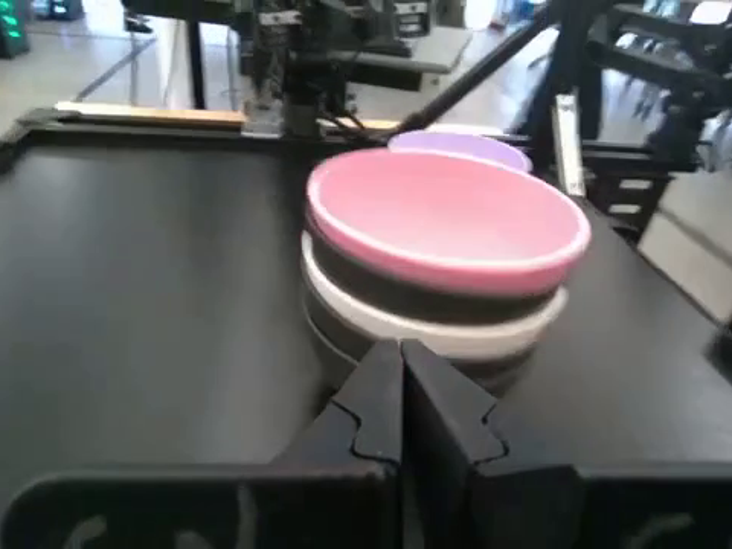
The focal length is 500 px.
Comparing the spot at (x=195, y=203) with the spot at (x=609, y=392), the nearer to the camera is the spot at (x=609, y=392).
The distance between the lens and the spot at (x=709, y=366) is sixteen inches.
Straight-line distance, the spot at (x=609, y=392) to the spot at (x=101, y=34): two hundred fifty-two inches.
